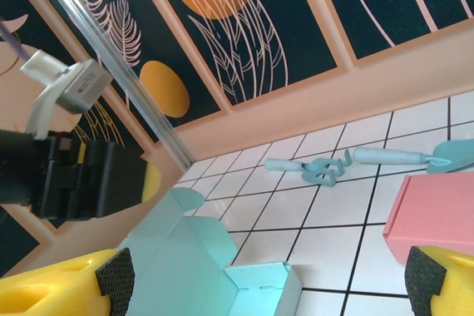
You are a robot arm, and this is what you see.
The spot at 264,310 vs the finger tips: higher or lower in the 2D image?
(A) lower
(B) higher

(A)

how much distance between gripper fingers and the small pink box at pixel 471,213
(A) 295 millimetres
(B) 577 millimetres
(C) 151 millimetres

(A)

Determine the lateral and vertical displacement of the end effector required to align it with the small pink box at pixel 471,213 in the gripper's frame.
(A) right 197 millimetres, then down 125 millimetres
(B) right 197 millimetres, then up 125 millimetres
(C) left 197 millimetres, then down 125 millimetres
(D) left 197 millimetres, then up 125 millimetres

(A)

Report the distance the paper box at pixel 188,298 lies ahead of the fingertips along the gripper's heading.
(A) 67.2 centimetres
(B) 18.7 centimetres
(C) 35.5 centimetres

(B)

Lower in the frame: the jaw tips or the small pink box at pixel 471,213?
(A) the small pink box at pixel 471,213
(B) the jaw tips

(B)

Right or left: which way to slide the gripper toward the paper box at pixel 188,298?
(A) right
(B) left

(B)

